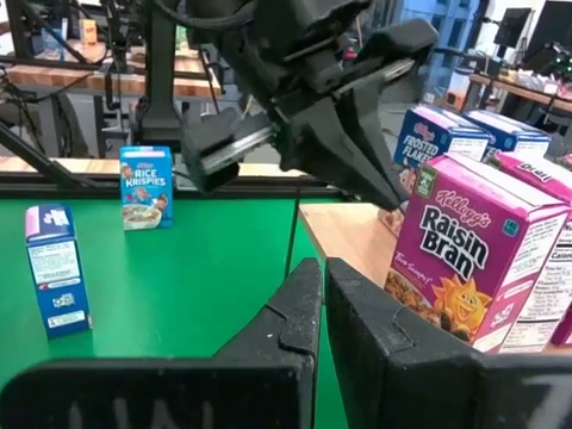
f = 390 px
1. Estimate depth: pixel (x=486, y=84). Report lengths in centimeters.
341.2 cm.
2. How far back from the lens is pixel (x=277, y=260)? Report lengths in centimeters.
58.7 cm.
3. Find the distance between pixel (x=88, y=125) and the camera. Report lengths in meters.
2.488 m.
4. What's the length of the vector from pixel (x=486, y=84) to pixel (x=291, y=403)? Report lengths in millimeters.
4006 mm.
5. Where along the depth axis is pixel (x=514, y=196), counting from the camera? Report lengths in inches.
8.1 in.
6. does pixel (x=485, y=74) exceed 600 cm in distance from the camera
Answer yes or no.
No.
